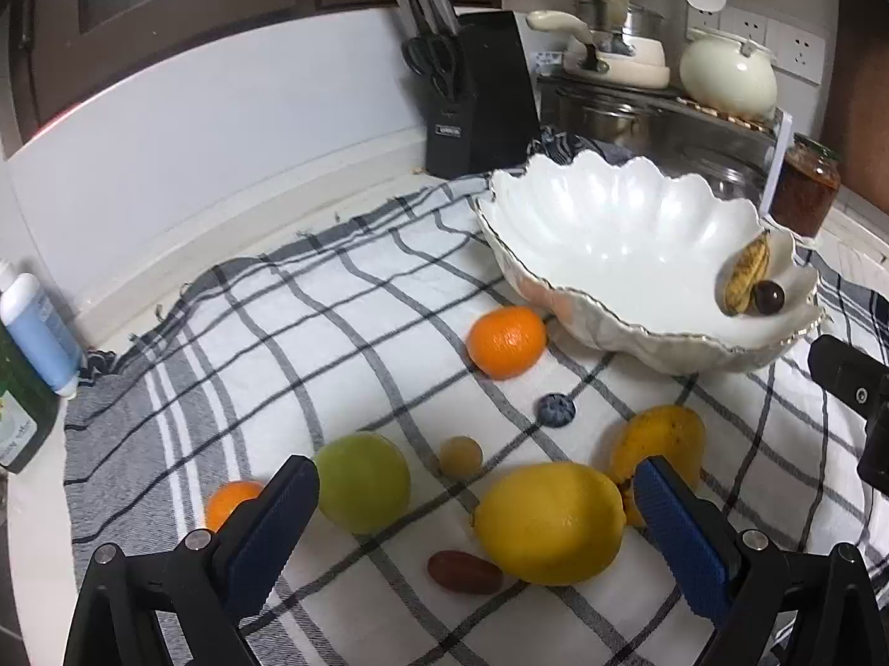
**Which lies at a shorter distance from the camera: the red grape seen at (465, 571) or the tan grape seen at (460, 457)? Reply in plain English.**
In this photo, of the red grape seen at (465, 571) and the tan grape seen at (460, 457), the one closer to the camera is the red grape.

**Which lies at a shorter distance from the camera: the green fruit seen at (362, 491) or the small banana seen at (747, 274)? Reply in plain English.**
In this photo, of the green fruit seen at (362, 491) and the small banana seen at (747, 274), the one closer to the camera is the green fruit.

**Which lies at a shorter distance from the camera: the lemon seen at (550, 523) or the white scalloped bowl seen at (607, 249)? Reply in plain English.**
In this photo, of the lemon seen at (550, 523) and the white scalloped bowl seen at (607, 249), the one closer to the camera is the lemon.

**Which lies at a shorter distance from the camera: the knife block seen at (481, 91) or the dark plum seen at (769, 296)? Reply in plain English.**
In this photo, of the knife block seen at (481, 91) and the dark plum seen at (769, 296), the one closer to the camera is the dark plum.

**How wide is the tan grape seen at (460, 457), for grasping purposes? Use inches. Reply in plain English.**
The physical width of the tan grape seen at (460, 457) comes out to 0.9 in.

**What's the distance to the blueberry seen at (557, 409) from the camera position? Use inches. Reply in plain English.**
In camera coordinates, the blueberry seen at (557, 409) has a depth of 8.4 in.

